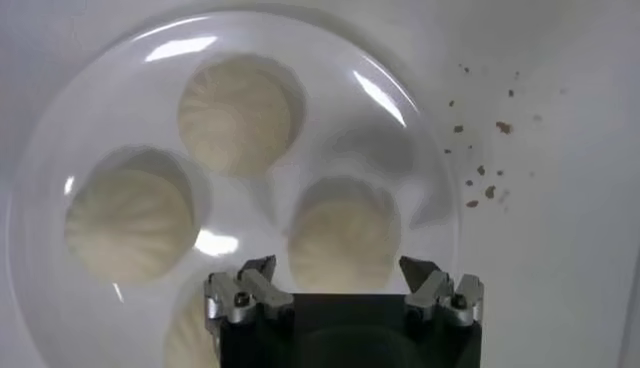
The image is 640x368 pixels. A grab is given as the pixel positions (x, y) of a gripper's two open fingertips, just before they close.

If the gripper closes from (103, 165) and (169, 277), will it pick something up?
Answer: Yes

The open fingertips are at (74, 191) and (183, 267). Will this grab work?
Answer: Yes

